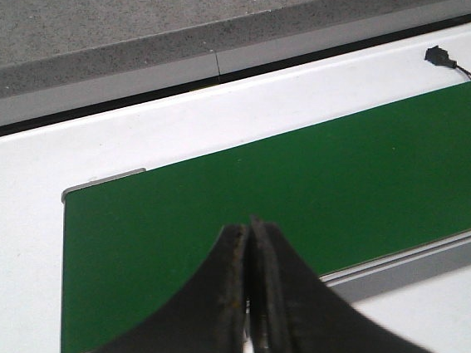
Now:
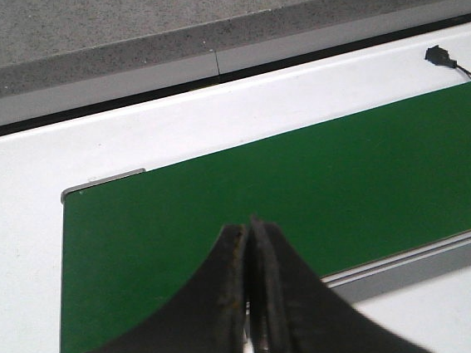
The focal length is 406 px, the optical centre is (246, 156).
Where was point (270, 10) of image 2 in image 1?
[270, 11]
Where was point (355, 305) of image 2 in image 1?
[354, 304]
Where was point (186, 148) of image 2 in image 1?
[186, 148]
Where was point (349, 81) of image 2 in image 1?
[349, 82]
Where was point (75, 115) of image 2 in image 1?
[75, 116]
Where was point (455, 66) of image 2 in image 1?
[455, 66]
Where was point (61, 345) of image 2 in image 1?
[62, 344]
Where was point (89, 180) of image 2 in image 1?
[89, 180]
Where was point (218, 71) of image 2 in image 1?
[219, 72]
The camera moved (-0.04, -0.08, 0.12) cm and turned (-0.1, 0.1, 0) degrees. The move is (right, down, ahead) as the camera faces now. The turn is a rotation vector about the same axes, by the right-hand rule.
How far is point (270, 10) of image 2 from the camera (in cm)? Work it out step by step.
Same point in image 1: (270, 11)
Lens distortion: small
Corrected for the turn = (270, 11) rotated by (0.1, -0.1, 0) degrees = (269, 10)
Disparity in x = 269 - 270 = -1 px, too small to triangulate
Depth ≈ 50.3 cm
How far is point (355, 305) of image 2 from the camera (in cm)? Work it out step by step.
Same point in image 1: (354, 304)
Lens distortion: small
Corrected for the turn = (354, 304) rotated by (0.1, -0.1, 0) degrees = (353, 303)
Disparity in x = 353 - 355 = -2 px, too small to triangulate
Depth ≈ 35.3 cm
